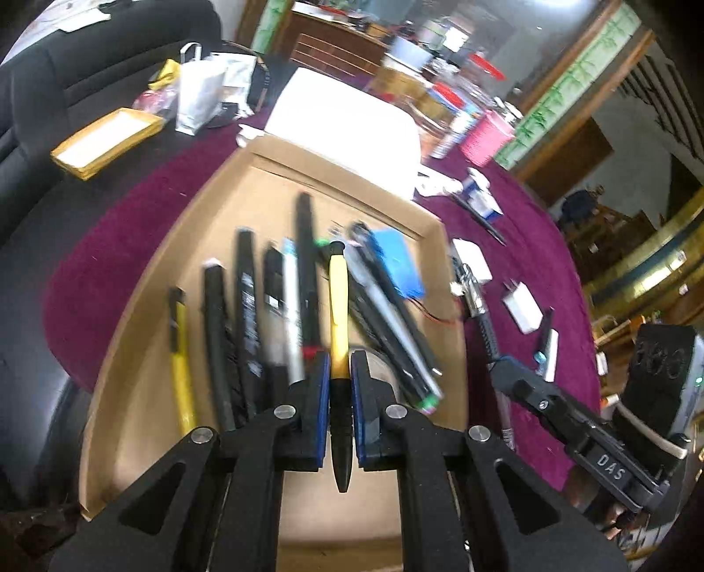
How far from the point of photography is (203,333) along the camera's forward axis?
146mm

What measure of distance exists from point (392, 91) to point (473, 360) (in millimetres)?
386

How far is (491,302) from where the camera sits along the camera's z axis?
0.984 ft

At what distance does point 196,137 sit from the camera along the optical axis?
0.64 meters

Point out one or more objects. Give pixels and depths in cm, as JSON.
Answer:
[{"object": "maroon-clothed desk", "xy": [132, 246], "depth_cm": 15.2}, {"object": "yellow pen", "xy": [339, 299], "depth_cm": 13.1}]

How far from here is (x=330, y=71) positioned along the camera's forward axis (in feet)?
3.23

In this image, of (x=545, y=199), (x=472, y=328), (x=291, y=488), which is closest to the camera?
(x=291, y=488)

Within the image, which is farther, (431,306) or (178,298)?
(431,306)

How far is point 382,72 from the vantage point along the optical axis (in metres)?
0.32

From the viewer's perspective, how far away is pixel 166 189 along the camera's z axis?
0.18 metres

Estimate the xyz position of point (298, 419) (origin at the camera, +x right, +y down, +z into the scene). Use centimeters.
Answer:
(-1.3, 4.1, 7.7)

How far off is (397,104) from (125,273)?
0.40m

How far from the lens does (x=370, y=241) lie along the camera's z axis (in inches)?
8.61

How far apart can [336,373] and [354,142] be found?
0.24m

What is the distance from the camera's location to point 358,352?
116 mm

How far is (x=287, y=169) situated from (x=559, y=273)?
0.66 metres

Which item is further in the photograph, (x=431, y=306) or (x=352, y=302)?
(x=431, y=306)

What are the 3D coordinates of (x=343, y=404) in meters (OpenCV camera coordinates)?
(0.001, 0.047, 0.104)
